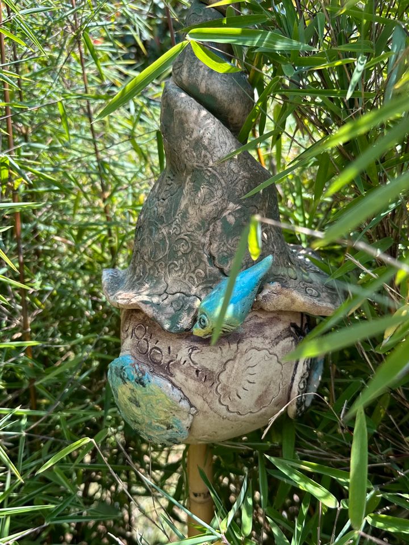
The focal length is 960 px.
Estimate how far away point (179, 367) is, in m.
0.79
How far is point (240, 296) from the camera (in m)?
0.77
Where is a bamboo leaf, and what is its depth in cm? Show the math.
Pixel: (247, 38)
Endpoints: (190, 32), (313, 47)
Apparent size = sqrt((313 - 190)^2 + (47 - 32)^2) = 124 px
Real size ≈ 9.4 cm
Distance = focal length * real size / apparent size = 960 * 9.4 / 124 = 72.8 cm
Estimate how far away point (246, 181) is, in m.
0.81
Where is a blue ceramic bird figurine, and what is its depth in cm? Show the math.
Pixel: (236, 300)
Endpoints: (197, 335), (272, 258)
Apparent size = sqrt((272 - 197)^2 + (335 - 258)^2) = 107 px
Real size ≈ 8.6 cm
Distance = focal length * real size / apparent size = 960 * 8.6 / 107 = 77.2 cm
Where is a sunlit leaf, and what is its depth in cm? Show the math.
Pixel: (359, 471)
Endpoints: (355, 529), (361, 407)
Apparent size = sqrt((361 - 355)^2 + (529 - 407)^2) = 122 px
Real size ≈ 8.5 cm
Distance = focal length * real size / apparent size = 960 * 8.5 / 122 = 66.9 cm
